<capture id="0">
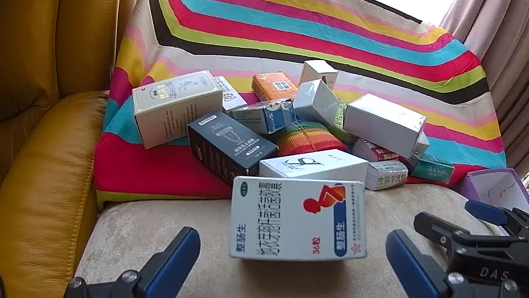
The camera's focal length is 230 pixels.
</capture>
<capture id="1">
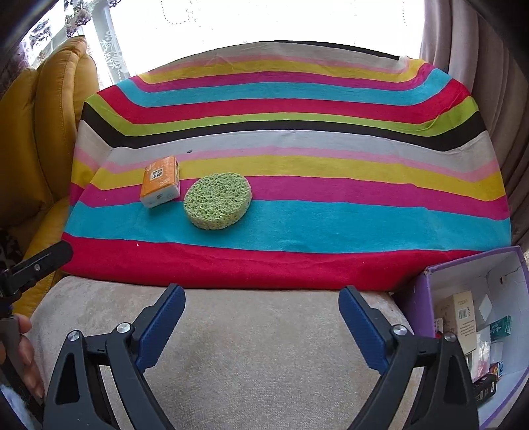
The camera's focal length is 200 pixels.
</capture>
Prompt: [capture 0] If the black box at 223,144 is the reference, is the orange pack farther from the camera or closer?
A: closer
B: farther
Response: B

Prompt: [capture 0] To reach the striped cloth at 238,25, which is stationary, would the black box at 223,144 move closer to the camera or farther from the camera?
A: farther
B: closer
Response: A

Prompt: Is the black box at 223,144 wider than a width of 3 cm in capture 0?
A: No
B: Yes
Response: B

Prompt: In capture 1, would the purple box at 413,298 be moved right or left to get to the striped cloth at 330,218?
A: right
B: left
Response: B

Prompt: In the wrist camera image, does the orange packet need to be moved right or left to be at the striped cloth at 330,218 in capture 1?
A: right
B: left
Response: A

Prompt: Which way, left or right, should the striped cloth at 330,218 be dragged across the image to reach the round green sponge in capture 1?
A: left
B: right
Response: A

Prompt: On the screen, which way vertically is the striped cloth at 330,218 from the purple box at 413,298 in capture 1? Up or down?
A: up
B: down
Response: A

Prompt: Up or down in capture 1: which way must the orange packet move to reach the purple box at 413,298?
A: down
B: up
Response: A

